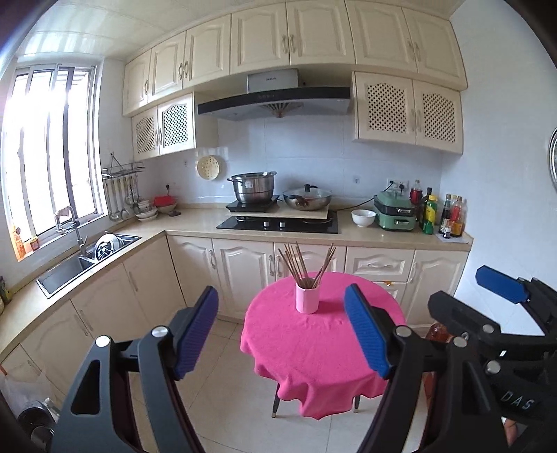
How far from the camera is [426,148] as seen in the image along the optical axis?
1254 mm

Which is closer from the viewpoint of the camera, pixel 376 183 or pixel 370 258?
pixel 370 258

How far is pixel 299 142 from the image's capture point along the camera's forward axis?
1491 mm

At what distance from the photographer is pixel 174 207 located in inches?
72.93

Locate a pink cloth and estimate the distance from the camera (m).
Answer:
(313, 352), 0.550 m

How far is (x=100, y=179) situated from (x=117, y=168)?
0.646 ft

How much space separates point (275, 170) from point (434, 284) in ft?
4.574

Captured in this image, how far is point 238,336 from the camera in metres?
1.440

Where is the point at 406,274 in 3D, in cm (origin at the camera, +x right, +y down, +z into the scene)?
(72.5, 23.9, 107.9)

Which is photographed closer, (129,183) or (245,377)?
(245,377)

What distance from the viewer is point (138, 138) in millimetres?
1453

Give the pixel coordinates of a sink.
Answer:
[87, 256]

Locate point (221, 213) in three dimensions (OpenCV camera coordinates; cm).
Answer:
(-47.8, -15.7, 167.5)

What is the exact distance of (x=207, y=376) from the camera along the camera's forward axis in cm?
109.2

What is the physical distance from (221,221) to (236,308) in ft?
2.118

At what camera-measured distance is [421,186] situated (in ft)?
4.490

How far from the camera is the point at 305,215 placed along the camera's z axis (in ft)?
4.057

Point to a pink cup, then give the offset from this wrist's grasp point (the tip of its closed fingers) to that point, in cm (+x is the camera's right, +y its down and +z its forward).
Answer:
[307,299], offset (8.9, 18.7, 56.2)

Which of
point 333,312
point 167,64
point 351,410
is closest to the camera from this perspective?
point 333,312

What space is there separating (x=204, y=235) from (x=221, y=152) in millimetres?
781
